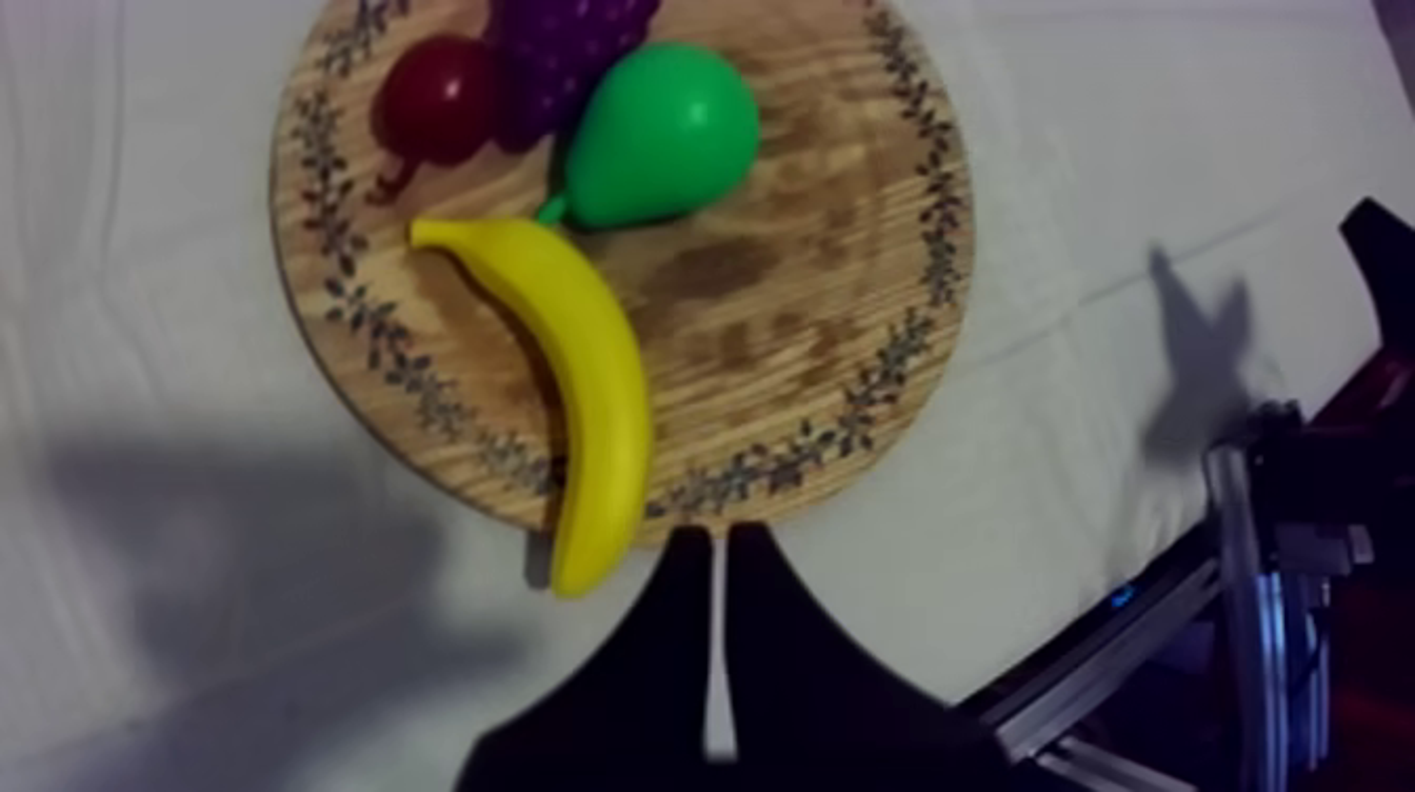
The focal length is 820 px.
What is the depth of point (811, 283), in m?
0.370
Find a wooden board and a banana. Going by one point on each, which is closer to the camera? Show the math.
Wooden board: pixel (843, 274), depth: about 37.5 cm
Banana: pixel (571, 390), depth: about 30.1 cm
Compare the depths: 30.1 < 37.5
Answer: banana
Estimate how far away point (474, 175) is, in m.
0.327
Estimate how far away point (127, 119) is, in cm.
27.5
